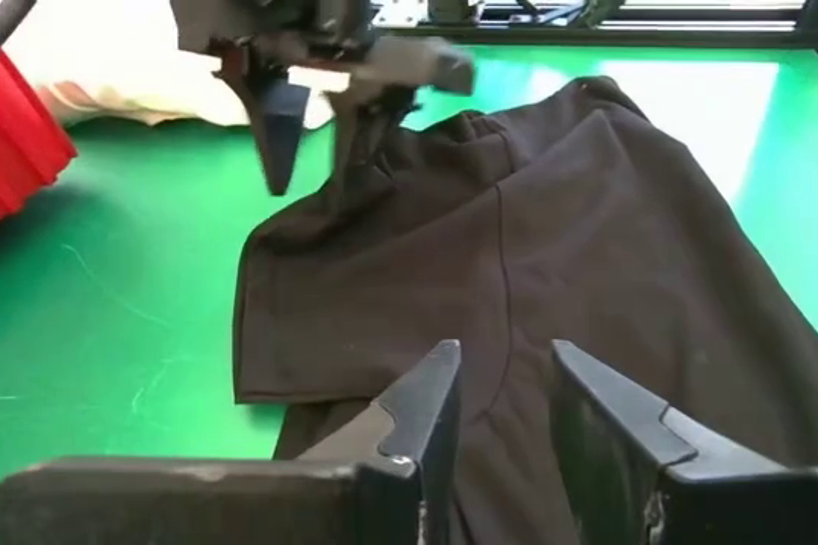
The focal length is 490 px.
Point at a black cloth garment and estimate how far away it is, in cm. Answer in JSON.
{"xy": [532, 226], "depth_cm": 29.7}
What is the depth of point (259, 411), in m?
0.251
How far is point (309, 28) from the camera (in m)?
0.242
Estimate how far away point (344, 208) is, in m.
0.298
